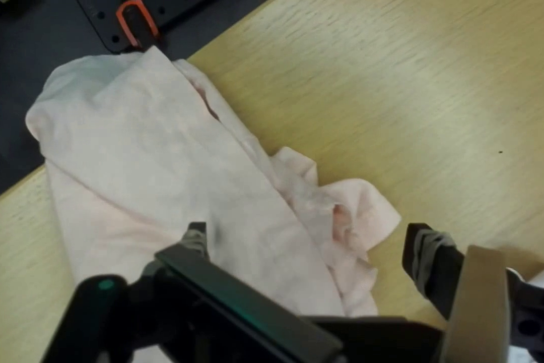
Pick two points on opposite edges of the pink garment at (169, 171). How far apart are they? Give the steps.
True span ≈ 20.3 cm
Edges: (42, 153), (390, 204)
Apparent span = sqrt((390 - 42)^2 + (204 - 153)^2) = 352 px
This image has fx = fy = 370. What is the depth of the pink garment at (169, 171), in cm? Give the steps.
Depth = focal length * true span / apparent span = 370 * 20.3 / 352 = 21.3 cm
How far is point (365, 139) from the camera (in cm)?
22.6
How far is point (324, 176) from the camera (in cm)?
22.8
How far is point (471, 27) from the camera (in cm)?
22.1
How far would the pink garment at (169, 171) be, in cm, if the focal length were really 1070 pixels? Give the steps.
Depth = focal length * true span / apparent span = 1070 * 20.3 / 352 = 61.7 cm
